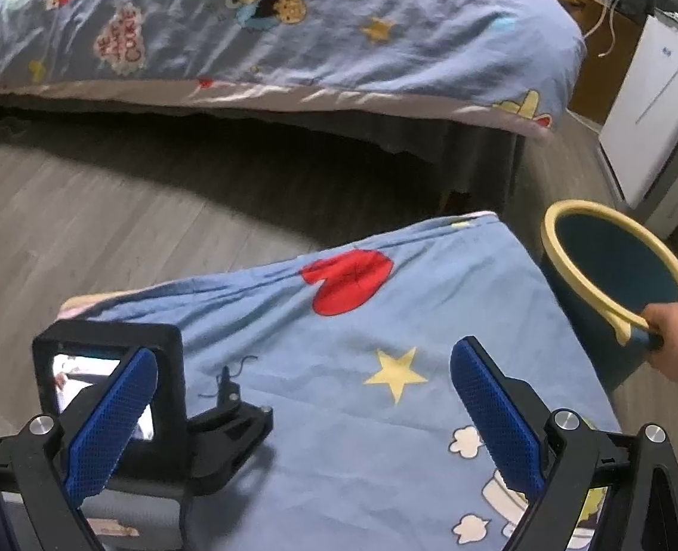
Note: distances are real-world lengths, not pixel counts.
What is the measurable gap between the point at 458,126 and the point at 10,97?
52.92 inches

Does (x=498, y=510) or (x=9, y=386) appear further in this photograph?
(x=9, y=386)

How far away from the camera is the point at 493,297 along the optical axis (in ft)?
1.182

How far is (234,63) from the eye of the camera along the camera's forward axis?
1.732 ft

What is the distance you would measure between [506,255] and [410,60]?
0.291m

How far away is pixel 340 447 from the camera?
27.3 cm

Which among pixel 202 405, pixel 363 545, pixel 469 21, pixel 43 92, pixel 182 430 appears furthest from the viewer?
pixel 43 92

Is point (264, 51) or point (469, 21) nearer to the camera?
point (469, 21)

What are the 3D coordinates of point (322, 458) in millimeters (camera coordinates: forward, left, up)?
(266, 10, -145)

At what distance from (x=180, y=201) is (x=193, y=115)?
339 millimetres

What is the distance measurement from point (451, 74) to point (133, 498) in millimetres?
521

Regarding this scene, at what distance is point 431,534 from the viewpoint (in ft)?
0.765

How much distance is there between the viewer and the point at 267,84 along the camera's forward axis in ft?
1.736

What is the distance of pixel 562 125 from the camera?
1.103 meters

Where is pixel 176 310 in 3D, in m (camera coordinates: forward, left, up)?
(0.305, 0.144, -0.034)

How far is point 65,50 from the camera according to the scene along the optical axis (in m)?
0.557

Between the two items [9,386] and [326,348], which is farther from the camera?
[9,386]

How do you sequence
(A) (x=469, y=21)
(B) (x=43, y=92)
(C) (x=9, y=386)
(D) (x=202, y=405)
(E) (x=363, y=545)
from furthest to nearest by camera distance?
(B) (x=43, y=92) → (C) (x=9, y=386) → (A) (x=469, y=21) → (D) (x=202, y=405) → (E) (x=363, y=545)

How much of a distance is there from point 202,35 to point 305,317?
1.746ft

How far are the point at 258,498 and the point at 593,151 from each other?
1.394 metres

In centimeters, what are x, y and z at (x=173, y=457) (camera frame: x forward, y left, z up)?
(15.5, 8.0, -9.4)

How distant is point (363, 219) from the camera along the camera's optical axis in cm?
72.5

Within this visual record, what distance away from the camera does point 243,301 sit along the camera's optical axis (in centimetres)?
32.2
